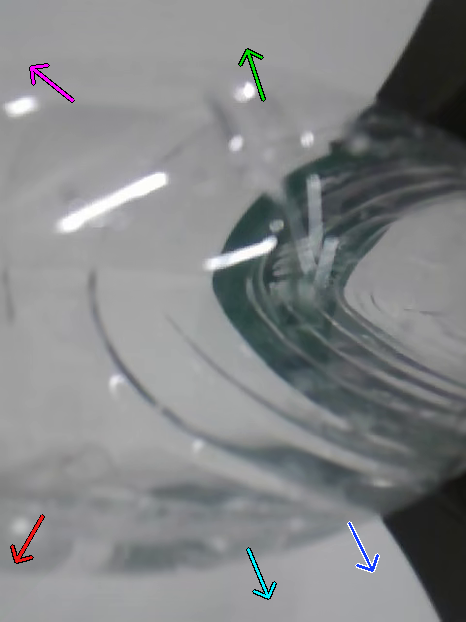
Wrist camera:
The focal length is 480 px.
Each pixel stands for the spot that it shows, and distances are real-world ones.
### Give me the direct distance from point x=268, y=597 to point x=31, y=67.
Approx. 37.1 centimetres

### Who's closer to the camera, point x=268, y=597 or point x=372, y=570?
Point x=268, y=597

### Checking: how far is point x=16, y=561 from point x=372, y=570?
Approx. 24.4 centimetres

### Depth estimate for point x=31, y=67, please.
Approx. 31.5 centimetres

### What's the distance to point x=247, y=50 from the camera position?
Approx. 30.2 centimetres

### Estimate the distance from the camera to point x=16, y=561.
Approx. 26.9 centimetres

